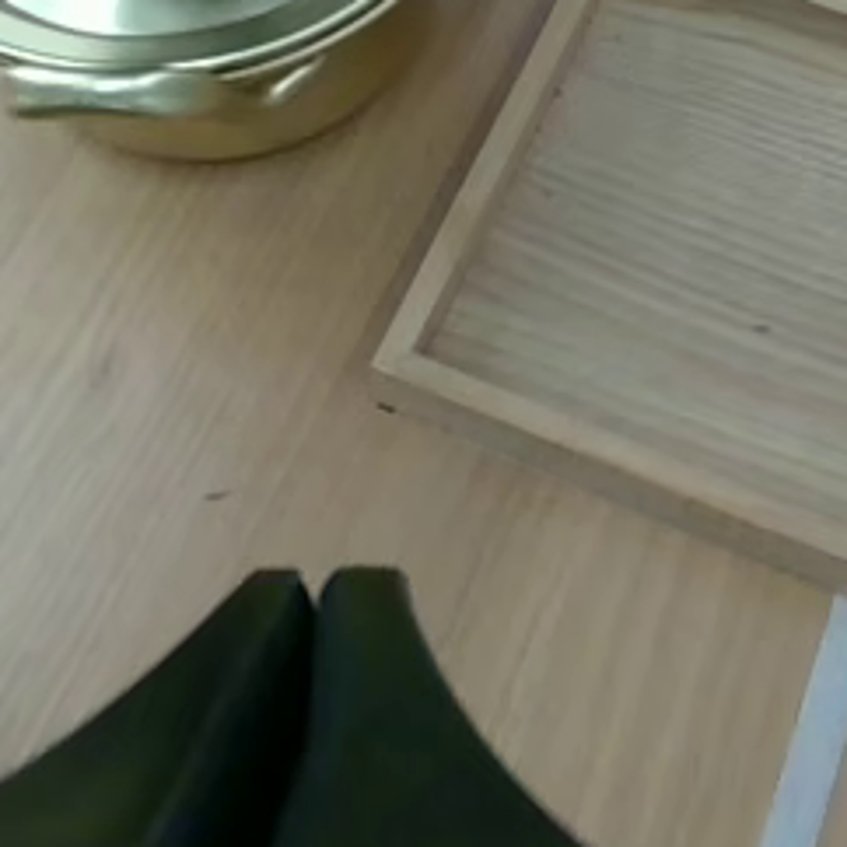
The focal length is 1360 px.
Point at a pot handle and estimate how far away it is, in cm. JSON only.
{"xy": [40, 92], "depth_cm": 30.1}
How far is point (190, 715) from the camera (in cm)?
8.5
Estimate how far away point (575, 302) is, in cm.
36.4
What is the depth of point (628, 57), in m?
0.400
